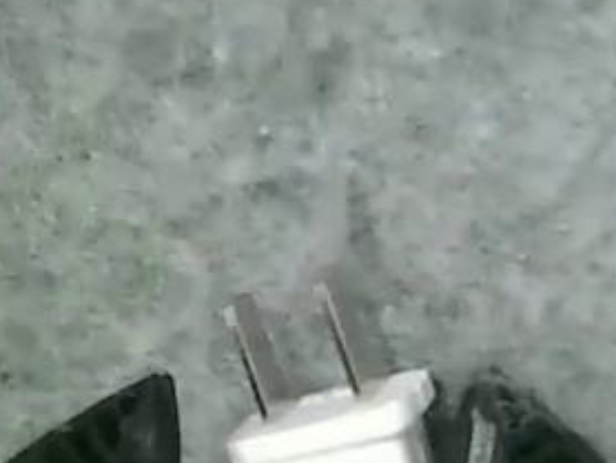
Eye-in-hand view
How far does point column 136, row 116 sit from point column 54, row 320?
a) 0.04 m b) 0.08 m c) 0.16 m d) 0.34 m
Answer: a
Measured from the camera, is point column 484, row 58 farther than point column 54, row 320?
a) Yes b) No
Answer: b
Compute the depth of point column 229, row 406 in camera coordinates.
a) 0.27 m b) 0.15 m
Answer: b
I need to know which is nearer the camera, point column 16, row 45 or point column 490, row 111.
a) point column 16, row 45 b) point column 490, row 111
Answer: b
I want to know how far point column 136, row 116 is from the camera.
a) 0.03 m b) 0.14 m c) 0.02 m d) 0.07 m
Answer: b
